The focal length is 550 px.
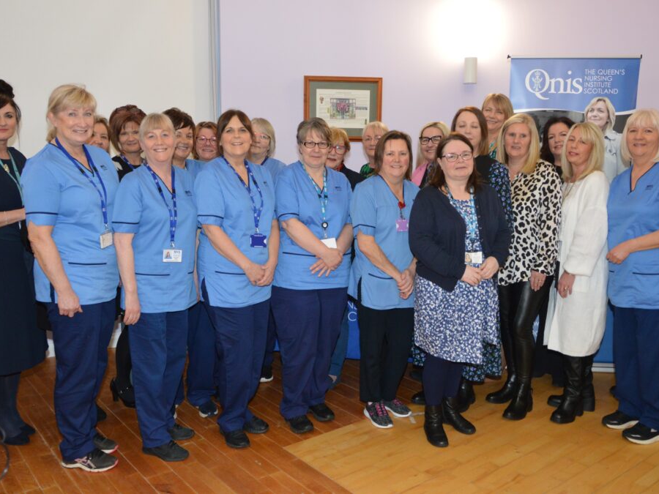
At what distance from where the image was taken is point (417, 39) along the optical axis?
536 cm

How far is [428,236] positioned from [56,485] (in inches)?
82.9

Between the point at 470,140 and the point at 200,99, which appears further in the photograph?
the point at 200,99

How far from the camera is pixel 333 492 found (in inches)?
97.8

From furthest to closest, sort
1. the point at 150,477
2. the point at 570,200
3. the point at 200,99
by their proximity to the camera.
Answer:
1. the point at 200,99
2. the point at 570,200
3. the point at 150,477

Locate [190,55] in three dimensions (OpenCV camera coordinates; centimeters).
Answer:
(-126, -173, 499)

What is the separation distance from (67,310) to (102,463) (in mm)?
802

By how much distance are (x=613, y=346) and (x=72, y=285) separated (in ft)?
9.55

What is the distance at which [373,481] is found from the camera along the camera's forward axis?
2567 millimetres

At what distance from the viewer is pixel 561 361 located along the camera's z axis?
3772mm

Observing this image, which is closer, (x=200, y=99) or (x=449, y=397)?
(x=449, y=397)

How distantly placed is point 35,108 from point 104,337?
2.75 meters

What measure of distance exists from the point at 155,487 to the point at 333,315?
1.23m

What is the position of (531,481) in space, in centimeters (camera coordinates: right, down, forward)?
(96, 111, 255)

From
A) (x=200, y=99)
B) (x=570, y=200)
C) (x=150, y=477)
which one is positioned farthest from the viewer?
(x=200, y=99)

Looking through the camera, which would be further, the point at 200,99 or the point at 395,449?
the point at 200,99

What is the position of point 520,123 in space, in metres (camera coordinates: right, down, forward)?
(1.09, -0.70, 3.08)

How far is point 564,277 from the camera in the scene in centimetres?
310

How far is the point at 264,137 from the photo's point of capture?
3.60 meters

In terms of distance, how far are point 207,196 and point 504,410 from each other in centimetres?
217

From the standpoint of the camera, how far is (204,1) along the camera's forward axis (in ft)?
16.4

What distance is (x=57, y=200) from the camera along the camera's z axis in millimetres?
2398

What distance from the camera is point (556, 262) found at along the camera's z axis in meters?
3.19
